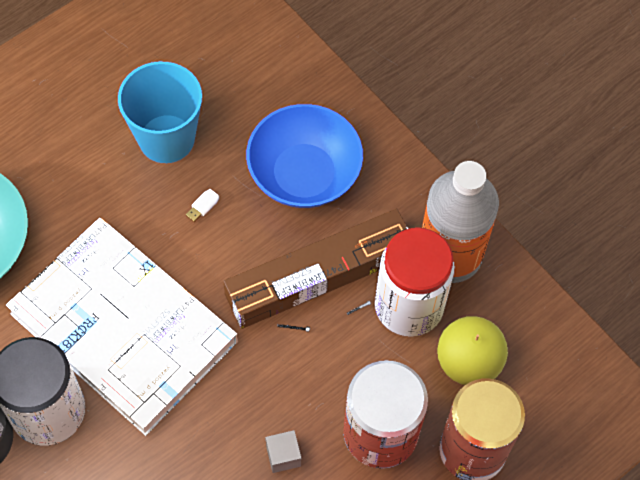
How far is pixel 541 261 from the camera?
2272mm

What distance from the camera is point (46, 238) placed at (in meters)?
1.421

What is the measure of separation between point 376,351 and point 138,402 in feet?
0.804

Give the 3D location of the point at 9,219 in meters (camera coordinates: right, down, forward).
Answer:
(-0.324, -0.021, 1.410)

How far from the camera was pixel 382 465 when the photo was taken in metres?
1.308

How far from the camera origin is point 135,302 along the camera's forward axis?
136.5 centimetres

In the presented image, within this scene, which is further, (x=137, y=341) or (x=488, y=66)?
(x=488, y=66)

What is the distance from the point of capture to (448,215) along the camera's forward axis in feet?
4.248

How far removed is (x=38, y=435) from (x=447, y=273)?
1.375 feet

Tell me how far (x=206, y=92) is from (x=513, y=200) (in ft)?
3.093

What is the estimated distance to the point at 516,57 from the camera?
2446mm

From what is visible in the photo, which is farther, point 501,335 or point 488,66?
point 488,66

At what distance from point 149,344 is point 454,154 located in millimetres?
1117

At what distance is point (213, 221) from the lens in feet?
4.704

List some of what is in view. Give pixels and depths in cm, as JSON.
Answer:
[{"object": "box", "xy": [311, 270], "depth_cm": 137.0}, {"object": "jar", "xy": [414, 281], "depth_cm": 127.7}]

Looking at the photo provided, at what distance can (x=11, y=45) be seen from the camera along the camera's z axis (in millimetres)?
1524

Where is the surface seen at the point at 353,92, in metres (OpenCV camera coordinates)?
(0.037, -0.164, 1.506)

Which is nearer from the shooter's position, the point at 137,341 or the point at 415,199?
the point at 137,341
